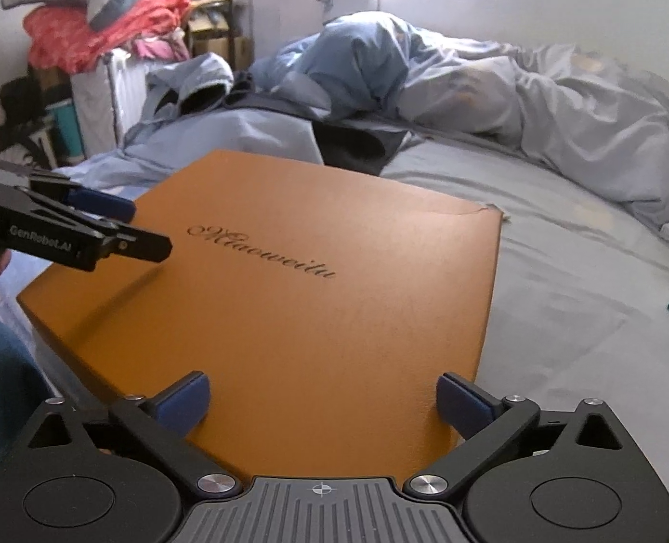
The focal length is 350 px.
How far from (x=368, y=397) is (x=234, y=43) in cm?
164.0

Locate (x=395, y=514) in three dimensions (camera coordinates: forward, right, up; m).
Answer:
(0.048, 0.010, -0.038)

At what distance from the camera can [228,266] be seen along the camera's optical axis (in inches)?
7.28

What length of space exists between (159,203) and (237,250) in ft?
0.316

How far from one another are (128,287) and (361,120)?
2.688 feet

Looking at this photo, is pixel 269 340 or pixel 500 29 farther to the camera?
pixel 500 29

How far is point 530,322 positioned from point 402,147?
49.0 cm

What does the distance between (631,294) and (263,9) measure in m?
1.695

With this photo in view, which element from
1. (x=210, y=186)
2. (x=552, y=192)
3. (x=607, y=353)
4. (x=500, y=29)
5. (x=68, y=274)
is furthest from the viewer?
(x=500, y=29)

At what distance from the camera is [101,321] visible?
0.503ft

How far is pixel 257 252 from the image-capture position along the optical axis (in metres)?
0.195

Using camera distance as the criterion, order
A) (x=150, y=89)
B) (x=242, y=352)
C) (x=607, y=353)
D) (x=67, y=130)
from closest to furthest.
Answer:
(x=242, y=352) → (x=607, y=353) → (x=150, y=89) → (x=67, y=130)

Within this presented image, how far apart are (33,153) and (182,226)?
154.1 cm

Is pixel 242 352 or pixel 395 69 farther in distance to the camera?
pixel 395 69

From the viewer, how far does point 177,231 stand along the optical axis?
0.211 metres

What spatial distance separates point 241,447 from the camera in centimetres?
11.2

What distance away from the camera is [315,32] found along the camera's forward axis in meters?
1.258

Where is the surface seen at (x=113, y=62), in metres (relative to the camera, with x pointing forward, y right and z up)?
(0.887, -0.716, 0.708)

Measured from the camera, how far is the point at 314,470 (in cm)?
10.7

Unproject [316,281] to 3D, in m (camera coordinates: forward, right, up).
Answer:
(0.177, -0.009, -0.005)

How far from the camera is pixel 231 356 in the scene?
142 millimetres

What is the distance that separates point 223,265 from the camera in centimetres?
18.6
